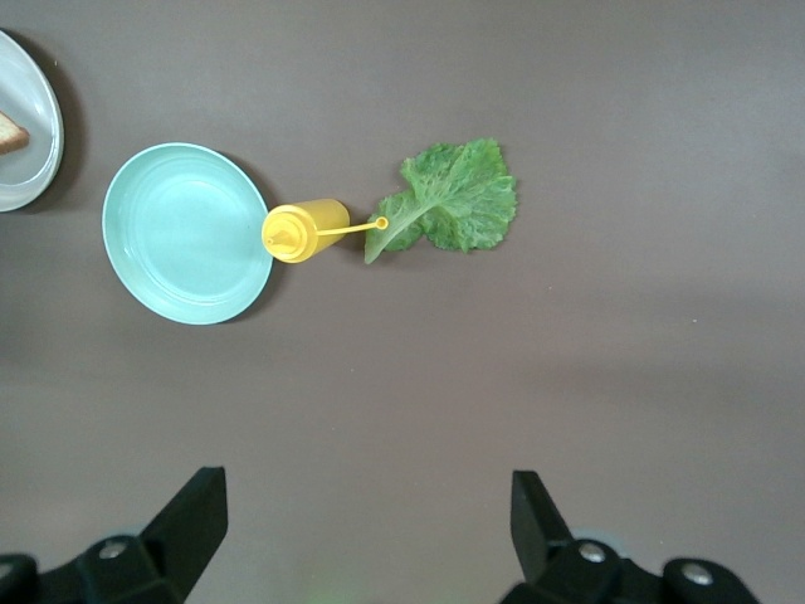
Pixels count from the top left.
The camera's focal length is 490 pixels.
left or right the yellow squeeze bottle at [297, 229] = left
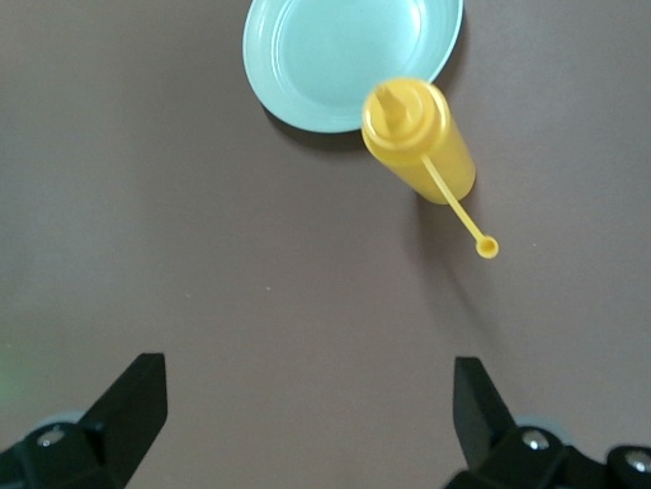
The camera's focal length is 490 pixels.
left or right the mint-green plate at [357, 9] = right
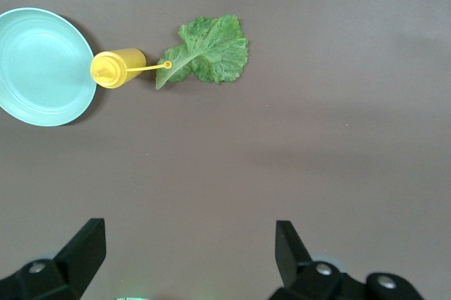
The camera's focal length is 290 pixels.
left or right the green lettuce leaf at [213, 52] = right
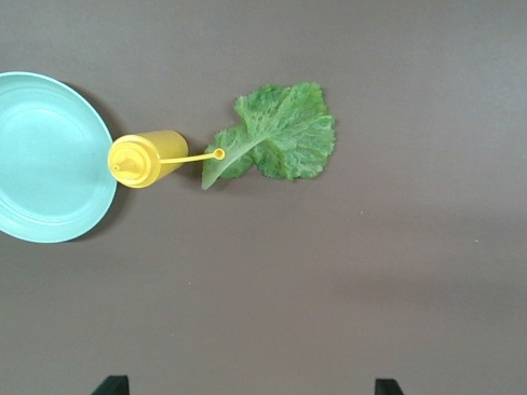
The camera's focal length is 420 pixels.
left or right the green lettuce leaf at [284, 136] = right
